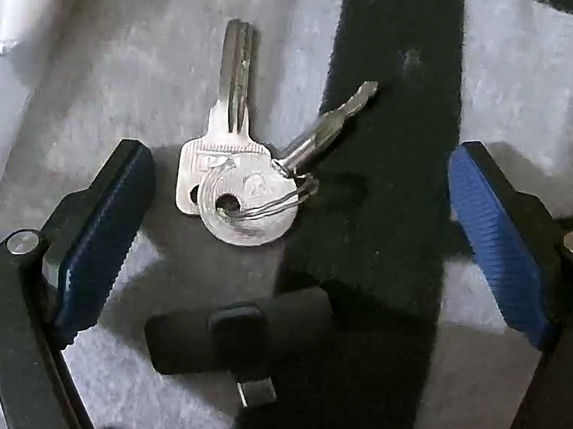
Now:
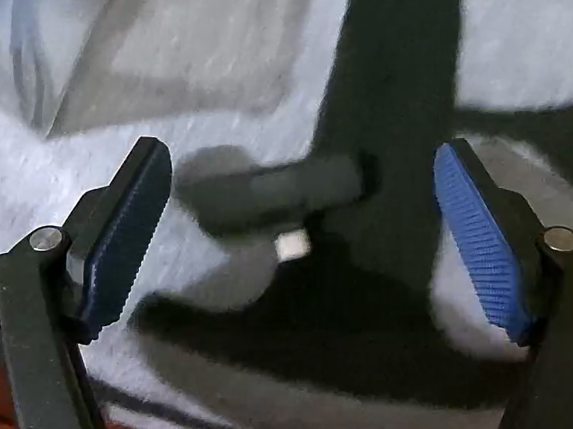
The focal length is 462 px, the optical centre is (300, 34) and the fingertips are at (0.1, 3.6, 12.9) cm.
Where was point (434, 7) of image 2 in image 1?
[428, 92]
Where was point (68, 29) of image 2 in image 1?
out of view
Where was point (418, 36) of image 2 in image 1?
[408, 131]
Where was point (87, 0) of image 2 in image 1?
[20, 76]
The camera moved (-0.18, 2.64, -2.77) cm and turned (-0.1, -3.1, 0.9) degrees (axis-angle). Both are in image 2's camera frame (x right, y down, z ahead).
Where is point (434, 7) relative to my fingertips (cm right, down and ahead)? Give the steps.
Same point in image 1: (428, 92)
Lens distortion: small
Without the rotation = (428, 92) rotated by (0.1, 3.1, -0.9) degrees = (456, 90)
Disparity in y = 90 - 7 = 83 px
Pixels from centre = 90 - 34 = 56 px
Depth = (focal length · move down - pixels from centre · move ahead) / disparity = (462 · 2.64 - 56 · (-2.77)) / 83 = (1219.68 - (-155.12)) / 83 = 1374.8 / 83 = 16.6 cm
Right of the camera ≈ 5.0 cm
Down from the camera ≈ -1.0 cm
Offset = (right, down, depth) - fingertips = (5.0, -1.0, 16.6) - (0.1, 3.6, 12.9) = (4.9, -4.6, 3.7) cm
Between the fingers? no
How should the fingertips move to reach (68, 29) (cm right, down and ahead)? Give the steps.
Same point in image 1: out of view, so can't triangulate
Estimated depth ≈ 14.2 cm
Right of the camera ≈ -7.8 cm
Down from the camera ≈ -0.2 cm
Offset = (right, down, depth) - fingertips = (-7.8, -0.2, 14.2) - (0.1, 3.6, 12.9) = (-7.9, -3.8, 1.3) cm
Between the fingers? no
